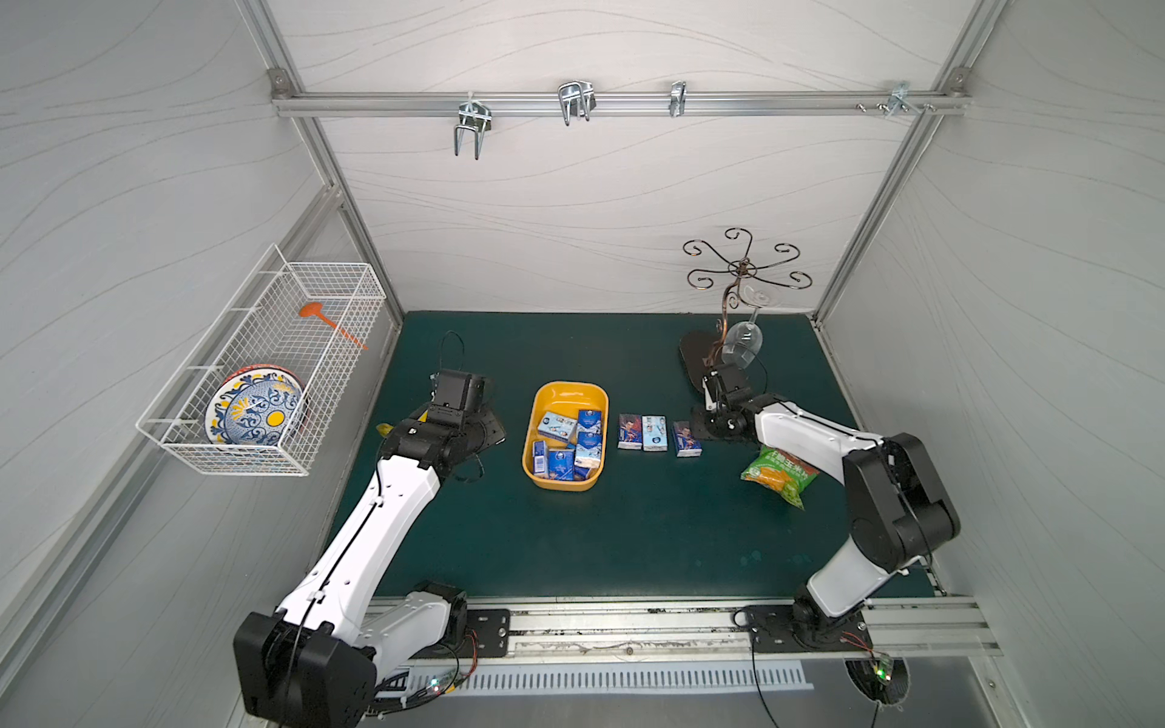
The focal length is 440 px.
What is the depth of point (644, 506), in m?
0.904
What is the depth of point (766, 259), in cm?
87.1
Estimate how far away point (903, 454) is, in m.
0.494
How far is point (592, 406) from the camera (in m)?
1.036
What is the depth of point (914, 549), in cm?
46.7
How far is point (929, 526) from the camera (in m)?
0.478
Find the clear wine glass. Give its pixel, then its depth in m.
(742, 345), 0.907 m
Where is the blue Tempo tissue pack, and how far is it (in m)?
(560, 463), 0.900 m
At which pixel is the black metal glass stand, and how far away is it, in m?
(701, 353), 1.115 m
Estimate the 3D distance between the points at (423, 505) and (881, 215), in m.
1.097
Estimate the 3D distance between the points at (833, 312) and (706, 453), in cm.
60.1
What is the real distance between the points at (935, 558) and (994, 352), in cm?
43.1
